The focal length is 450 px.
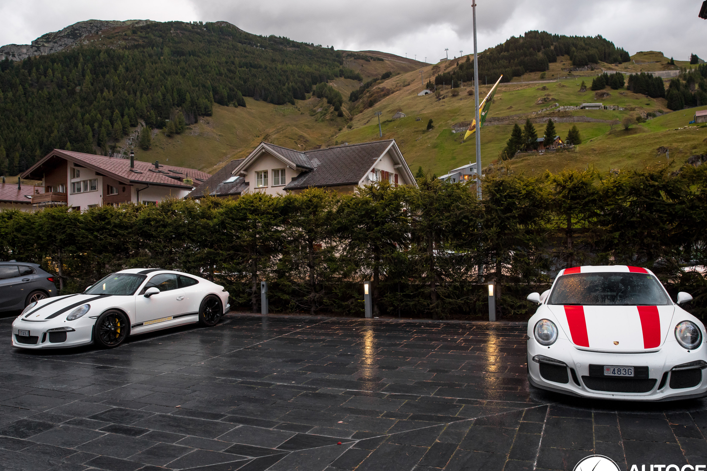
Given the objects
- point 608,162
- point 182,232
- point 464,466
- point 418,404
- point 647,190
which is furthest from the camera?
point 608,162

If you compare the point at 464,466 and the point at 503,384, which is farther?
the point at 503,384

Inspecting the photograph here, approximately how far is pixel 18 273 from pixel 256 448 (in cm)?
1260

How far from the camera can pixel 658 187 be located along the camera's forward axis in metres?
8.56

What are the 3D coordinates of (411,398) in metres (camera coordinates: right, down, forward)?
(0.66, 1.87, 5.04)

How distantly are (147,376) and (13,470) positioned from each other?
112 inches

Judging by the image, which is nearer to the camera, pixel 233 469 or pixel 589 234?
pixel 233 469

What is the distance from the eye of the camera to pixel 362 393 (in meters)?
5.31

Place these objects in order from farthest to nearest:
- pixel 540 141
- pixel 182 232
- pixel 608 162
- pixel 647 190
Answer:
pixel 540 141
pixel 608 162
pixel 182 232
pixel 647 190

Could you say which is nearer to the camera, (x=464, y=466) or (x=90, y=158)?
(x=464, y=466)

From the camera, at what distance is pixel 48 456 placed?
3.83 meters

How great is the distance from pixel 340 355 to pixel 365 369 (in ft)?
3.27

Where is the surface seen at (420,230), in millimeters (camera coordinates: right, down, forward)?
(1583, -126, 10468)

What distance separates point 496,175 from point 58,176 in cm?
4865

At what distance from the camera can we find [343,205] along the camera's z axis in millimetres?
11374

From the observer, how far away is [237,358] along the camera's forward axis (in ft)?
24.2

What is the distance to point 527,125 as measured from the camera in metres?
79.2

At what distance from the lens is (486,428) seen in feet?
13.5

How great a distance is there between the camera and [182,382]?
19.9 ft

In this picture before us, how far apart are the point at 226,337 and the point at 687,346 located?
7.72m

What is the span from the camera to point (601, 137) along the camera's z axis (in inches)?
3068

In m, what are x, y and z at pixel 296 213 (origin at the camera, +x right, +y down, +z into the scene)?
(-1.54, -0.59, 12.13)

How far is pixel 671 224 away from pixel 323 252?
7717 mm
